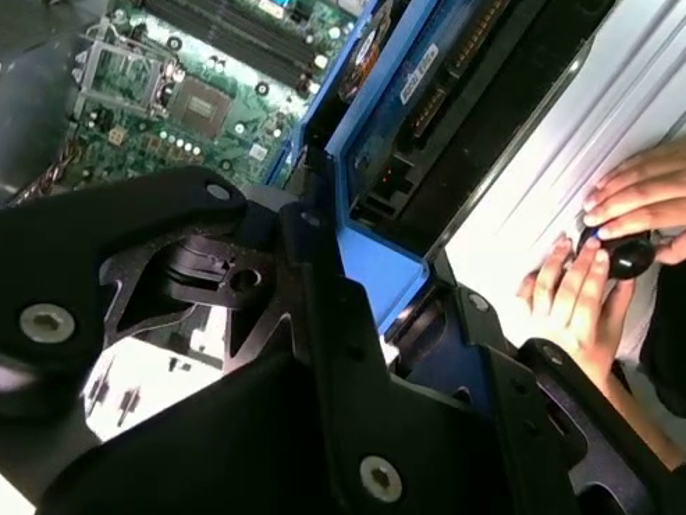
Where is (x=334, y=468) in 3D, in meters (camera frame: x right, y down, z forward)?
(-0.001, 0.025, 0.064)

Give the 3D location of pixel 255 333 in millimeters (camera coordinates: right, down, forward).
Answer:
(-17, 14, 105)

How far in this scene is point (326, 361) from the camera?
3.11 inches

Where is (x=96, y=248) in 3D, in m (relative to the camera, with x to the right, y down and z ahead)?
(-0.036, -0.001, 0.079)

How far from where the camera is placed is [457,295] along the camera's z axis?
12.6 centimetres

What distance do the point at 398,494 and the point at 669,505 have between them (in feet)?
0.18

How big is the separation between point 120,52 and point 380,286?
0.36 meters

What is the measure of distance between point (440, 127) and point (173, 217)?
6.4 centimetres

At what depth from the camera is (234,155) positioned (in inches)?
18.48

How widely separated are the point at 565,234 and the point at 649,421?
9.56 inches

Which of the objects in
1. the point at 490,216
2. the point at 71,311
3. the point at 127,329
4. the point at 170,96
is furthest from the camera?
the point at 490,216

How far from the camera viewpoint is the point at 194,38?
1.367ft

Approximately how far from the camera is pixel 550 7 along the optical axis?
0.11 m

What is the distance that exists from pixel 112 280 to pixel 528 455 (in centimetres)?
6.8

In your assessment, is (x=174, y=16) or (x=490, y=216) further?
(x=490, y=216)

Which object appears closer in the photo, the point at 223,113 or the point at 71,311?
the point at 71,311

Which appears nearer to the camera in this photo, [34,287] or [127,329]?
[34,287]

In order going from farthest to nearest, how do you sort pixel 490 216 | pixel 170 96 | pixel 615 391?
pixel 615 391
pixel 490 216
pixel 170 96

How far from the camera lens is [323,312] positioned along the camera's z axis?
8.7 cm

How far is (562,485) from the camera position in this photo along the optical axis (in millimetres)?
80

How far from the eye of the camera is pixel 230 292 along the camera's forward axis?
108mm

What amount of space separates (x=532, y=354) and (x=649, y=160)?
1.414 ft

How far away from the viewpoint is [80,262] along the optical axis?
0.07 meters
